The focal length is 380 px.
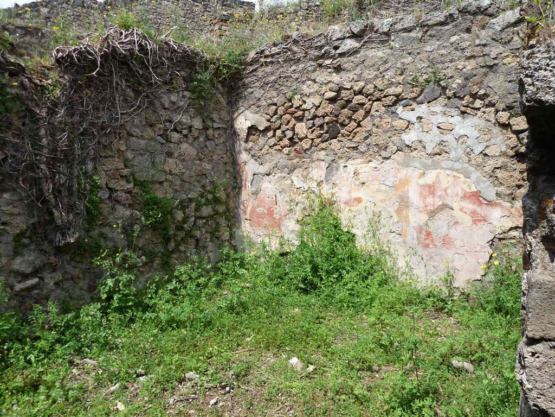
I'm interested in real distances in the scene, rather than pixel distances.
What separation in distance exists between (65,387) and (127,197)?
6.49 feet

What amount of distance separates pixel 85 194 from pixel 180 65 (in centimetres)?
201

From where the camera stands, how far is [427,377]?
2.53m

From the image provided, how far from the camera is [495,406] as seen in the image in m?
2.25

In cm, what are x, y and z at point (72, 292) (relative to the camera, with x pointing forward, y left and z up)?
(371, 200, -82)

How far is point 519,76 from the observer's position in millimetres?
1706

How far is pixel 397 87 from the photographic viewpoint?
4.14 meters

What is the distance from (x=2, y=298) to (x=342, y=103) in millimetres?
3881

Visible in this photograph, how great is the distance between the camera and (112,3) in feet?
24.0

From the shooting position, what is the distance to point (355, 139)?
4.42 metres

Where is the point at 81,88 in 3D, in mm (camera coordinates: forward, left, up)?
(3920, 2026, 1233)

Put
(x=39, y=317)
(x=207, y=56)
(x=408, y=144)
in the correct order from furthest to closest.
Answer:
(x=207, y=56) → (x=408, y=144) → (x=39, y=317)

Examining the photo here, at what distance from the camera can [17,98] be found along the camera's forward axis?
3.46 m

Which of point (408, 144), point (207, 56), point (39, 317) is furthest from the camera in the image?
point (207, 56)

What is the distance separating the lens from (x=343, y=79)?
4.49 metres

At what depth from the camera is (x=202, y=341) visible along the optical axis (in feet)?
10.8

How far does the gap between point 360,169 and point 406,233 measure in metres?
0.88

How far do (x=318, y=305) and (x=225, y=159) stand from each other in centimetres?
247

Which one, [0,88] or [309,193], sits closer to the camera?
[0,88]

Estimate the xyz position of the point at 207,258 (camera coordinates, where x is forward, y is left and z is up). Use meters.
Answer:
(4.87, 0.90, -0.64)

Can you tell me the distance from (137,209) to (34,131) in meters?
1.22

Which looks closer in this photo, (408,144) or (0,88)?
(0,88)

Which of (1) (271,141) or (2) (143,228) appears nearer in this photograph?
(2) (143,228)
